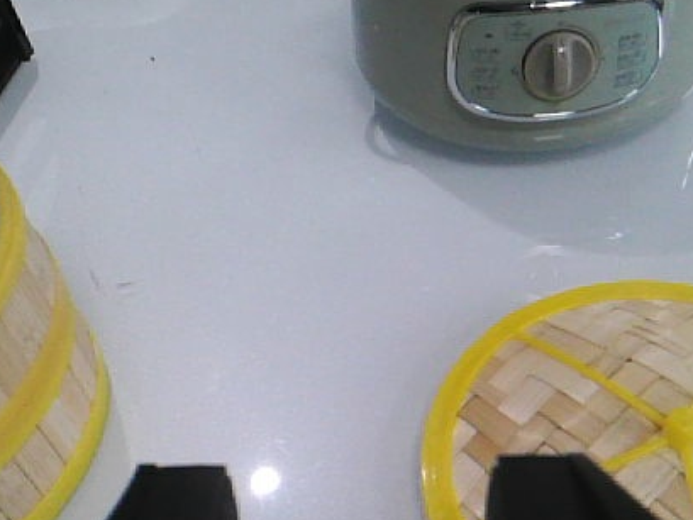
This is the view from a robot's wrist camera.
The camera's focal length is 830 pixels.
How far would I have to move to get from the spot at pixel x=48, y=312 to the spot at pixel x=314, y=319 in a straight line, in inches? 6.0 in
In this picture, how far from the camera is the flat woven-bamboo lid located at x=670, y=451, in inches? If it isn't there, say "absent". 13.9 in
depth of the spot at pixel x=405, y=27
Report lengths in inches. 20.1 in
